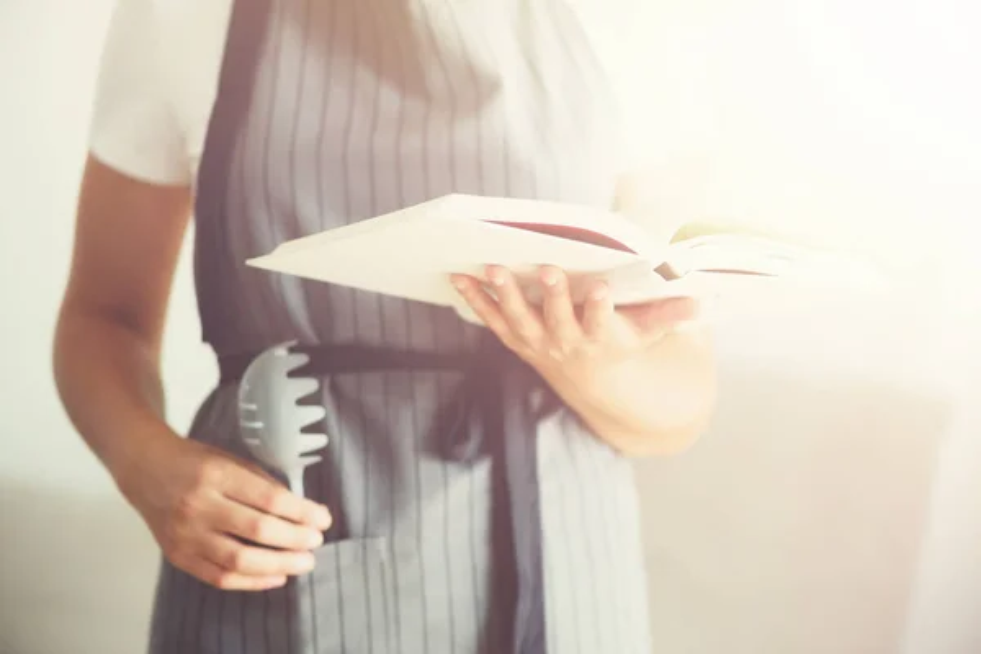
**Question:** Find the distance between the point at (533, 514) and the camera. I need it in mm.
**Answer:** roughly 876 mm

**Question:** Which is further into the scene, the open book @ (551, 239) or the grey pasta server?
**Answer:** the grey pasta server

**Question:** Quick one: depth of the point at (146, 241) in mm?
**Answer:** roughly 960 mm

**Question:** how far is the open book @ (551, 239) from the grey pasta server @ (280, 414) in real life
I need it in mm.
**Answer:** roughly 270 mm

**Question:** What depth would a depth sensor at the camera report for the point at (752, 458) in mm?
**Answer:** roughly 886 mm

